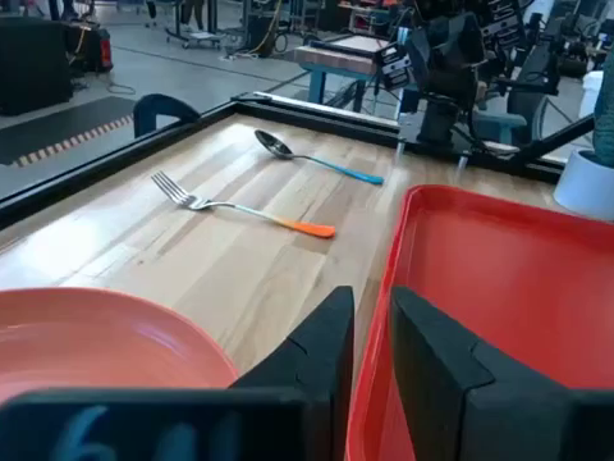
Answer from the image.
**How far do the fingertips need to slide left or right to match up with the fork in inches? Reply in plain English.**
Roughly 6.8 in left.

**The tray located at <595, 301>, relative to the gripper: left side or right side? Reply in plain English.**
Should be right.

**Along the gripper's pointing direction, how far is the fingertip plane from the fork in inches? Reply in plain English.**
That'd be 13.6 in.

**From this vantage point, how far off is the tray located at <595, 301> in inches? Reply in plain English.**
Close to 15.9 in.

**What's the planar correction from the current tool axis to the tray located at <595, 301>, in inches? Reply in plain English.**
Go 9.5 in right and 5.7 in down.

